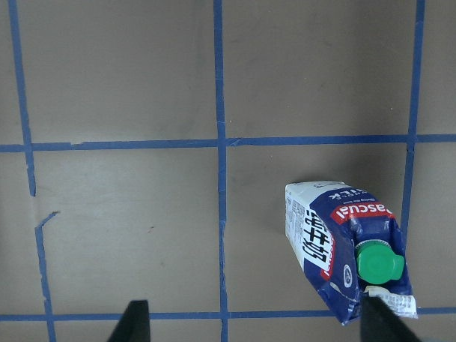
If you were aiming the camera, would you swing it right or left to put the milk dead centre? Right.
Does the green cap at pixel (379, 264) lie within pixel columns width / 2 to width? Yes.
